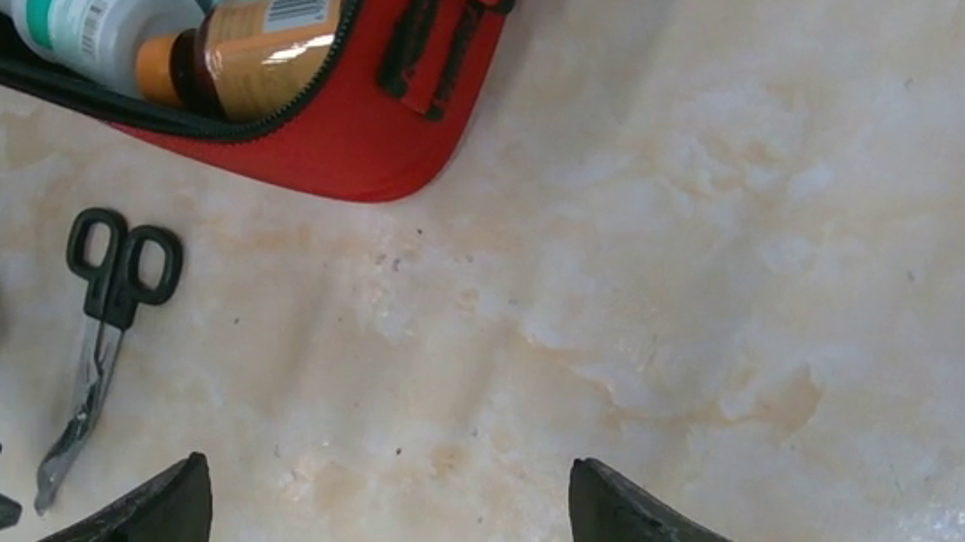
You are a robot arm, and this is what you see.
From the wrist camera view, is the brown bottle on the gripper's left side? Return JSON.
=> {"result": true}
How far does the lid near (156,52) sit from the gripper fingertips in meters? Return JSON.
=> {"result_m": 0.20}
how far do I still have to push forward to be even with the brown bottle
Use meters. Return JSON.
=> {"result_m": 0.15}
